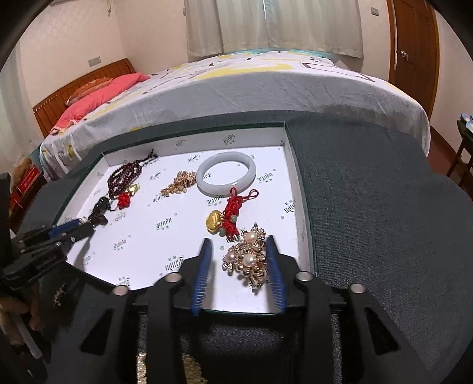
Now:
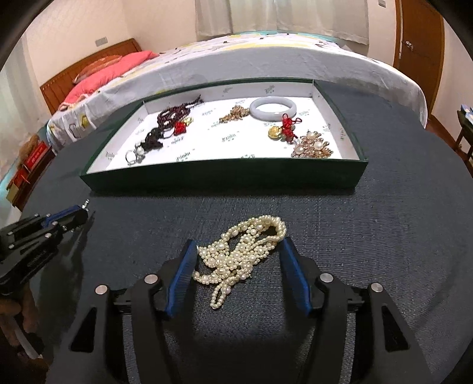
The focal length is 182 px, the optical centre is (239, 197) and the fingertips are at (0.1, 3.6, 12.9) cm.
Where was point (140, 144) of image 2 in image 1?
[90, 216]
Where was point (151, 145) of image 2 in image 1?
[97, 220]
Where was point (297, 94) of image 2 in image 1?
[264, 142]
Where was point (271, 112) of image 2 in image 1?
[218, 185]
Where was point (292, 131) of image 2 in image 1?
[232, 224]
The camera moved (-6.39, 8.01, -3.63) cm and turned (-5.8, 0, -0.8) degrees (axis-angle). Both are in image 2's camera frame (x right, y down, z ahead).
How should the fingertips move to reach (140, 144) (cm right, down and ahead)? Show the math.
In image 1: (90, 216)
Lens distortion: too large to triangulate
Depth by eye ≈ 22.2 cm
Right of the camera ≈ -14.0 cm
Down from the camera ≈ -7.6 cm
From the fingertips = (right, down, depth) - fingertips = (-14.0, -7.6, 22.2) - (0.1, 3.6, 12.9) = (-14.1, -11.2, 9.3) cm
Is that point where the fingertips would close? no
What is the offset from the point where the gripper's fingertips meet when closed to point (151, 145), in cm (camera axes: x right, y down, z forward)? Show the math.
In image 1: (97, 220)
Lens distortion: too large to triangulate
Depth by eye ≈ 22.1 cm
Right of the camera ≈ -12.1 cm
Down from the camera ≈ -7.2 cm
From the fingertips = (right, down, depth) - fingertips = (-12.1, -7.2, 22.1) - (0.1, 3.6, 12.9) = (-12.2, -10.8, 9.2) cm
Is that point where the fingertips would close? no
